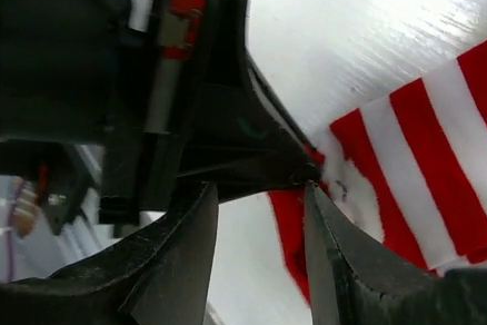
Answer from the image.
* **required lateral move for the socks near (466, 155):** right
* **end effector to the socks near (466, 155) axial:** 3.1 centimetres
